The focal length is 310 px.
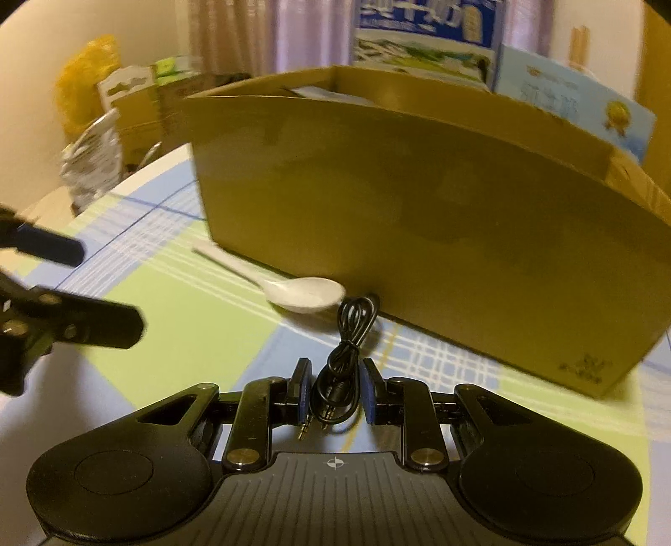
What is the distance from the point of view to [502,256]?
136mm

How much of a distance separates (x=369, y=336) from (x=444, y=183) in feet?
0.345

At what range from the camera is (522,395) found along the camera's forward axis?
16.3 centimetres

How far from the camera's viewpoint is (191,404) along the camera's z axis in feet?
0.261

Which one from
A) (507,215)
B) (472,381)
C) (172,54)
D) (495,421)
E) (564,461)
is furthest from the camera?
(172,54)

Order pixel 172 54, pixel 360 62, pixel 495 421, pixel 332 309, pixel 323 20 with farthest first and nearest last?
pixel 172 54
pixel 323 20
pixel 360 62
pixel 332 309
pixel 495 421

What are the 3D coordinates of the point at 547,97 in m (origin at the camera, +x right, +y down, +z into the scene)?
(0.307, -0.276, 0.308)

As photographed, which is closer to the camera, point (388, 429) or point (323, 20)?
point (388, 429)

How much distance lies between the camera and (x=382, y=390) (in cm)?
10.1

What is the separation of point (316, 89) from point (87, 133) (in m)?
1.010

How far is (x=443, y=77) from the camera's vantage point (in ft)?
1.198

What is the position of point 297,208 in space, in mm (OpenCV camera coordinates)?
(-21, -48, 182)

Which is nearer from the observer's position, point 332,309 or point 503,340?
point 503,340

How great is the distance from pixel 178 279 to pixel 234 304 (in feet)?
0.197

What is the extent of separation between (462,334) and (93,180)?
1.175 meters

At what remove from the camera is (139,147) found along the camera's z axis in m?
0.923

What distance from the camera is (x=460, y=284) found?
160mm

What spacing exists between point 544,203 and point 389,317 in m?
0.125

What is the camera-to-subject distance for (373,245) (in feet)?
0.567

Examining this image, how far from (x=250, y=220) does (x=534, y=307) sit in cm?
18.7

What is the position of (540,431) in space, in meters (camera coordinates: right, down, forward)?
(0.049, 0.033, 0.057)

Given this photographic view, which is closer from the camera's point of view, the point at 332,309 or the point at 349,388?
the point at 349,388

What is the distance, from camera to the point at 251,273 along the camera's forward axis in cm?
23.0
